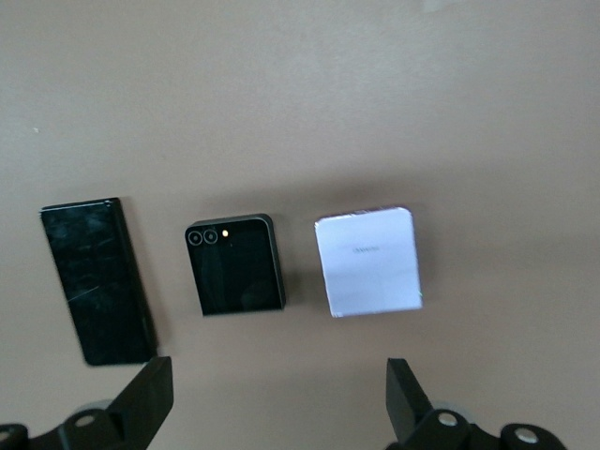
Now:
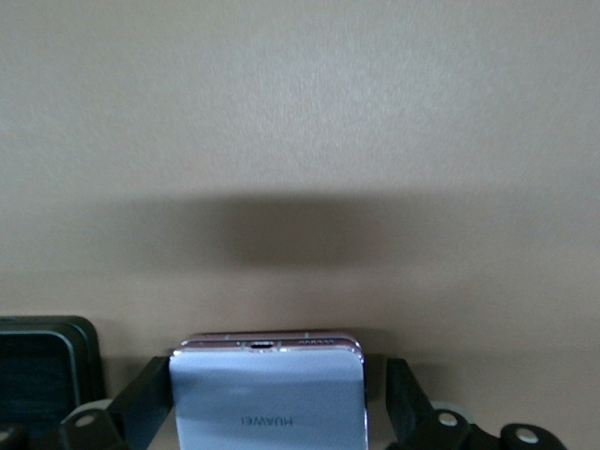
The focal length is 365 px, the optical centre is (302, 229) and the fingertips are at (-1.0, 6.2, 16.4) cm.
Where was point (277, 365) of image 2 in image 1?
[368, 221]
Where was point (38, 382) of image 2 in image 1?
[252, 243]
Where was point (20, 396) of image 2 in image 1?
[243, 251]
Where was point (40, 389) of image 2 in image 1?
[253, 246]
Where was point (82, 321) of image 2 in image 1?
[267, 216]
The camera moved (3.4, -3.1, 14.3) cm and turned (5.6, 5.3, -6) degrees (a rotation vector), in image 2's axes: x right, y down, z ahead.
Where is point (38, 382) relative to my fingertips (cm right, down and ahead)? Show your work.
In image 1: (252, 243)
Lens distortion: small
Corrected for the turn = (252, 243) rotated by (-5.6, -5.3, 6) degrees = (213, 272)
Shift in x = 213 - 38 = 175 px
Pixels from centre = 213 - 302 = -89 px
Depth = (focal length × move right - pixels from centre × move ahead) / shift = (365 × 3.4 - (-89) × 14.3) / 175 = (1241 - (-1272.7)) / 175 = 2513.7 / 175 = 14.4 cm
Right of the camera ≈ -10.6 cm
Down from the camera ≈ 6.1 cm
Offset = (right, down, depth) - fingertips = (-10.6, 6.1, 14.4) - (-1.0, 6.2, 16.4) = (-9.6, -0.1, -2.0) cm
Between the fingers? no
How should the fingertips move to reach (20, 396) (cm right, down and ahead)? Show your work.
In image 1: (243, 251)
Lens distortion: small
Corrected for the turn = (243, 251) rotated by (-5.6, -5.3, 6) degrees = (203, 280)
Shift in x = 203 - 20 = 183 px
Pixels from centre = 203 - 302 = -99 px
Depth = (focal length × move right - pixels from centre × move ahead) / shift = (365 × 3.4 - (-99) × 14.3) / 183 = (1241 - (-1415.7)) / 183 = 2656.7 / 183 = 14.5 cm
Right of the camera ≈ -11.4 cm
Down from the camera ≈ 6.7 cm
Offset = (right, down, depth) - fingertips = (-11.4, 6.7, 14.5) - (-1.0, 6.2, 16.4) = (-10.4, 0.5, -1.9) cm
Between the fingers? no
